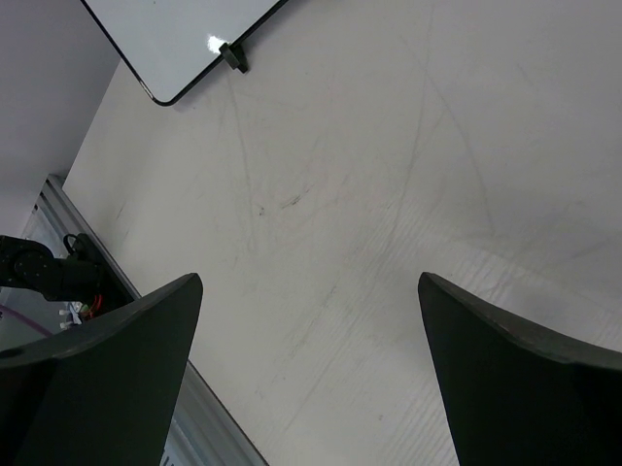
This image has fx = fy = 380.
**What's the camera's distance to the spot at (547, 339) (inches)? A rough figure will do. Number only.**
3

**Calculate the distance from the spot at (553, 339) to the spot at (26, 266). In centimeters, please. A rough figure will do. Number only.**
57

